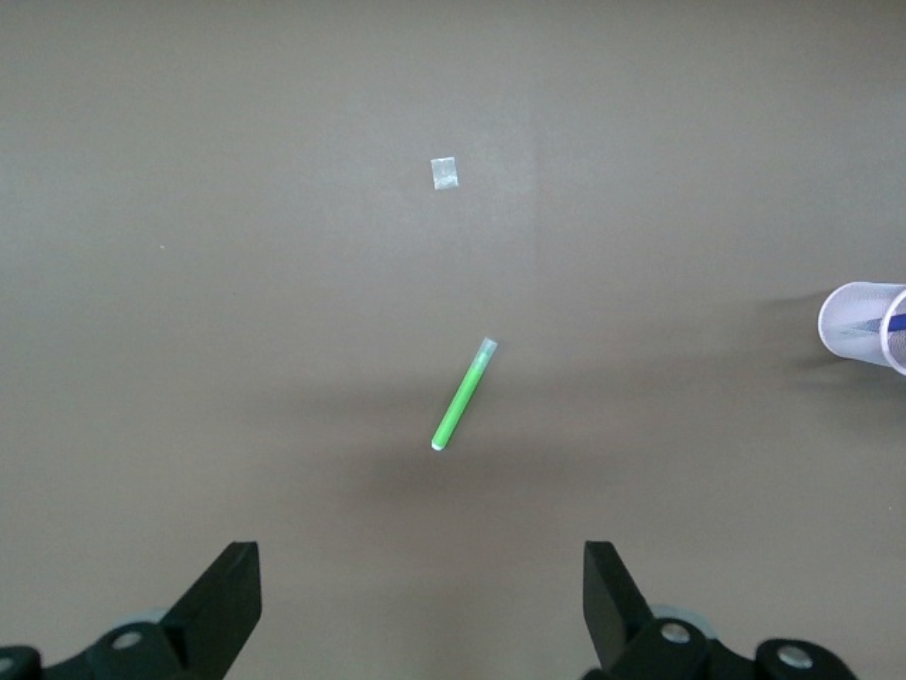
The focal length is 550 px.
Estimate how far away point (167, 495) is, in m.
0.607
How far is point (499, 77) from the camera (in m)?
0.541
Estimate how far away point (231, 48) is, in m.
0.537
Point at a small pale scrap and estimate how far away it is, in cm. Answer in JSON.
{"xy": [442, 166], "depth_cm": 55.3}
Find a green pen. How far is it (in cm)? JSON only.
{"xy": [473, 376], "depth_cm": 57.6}
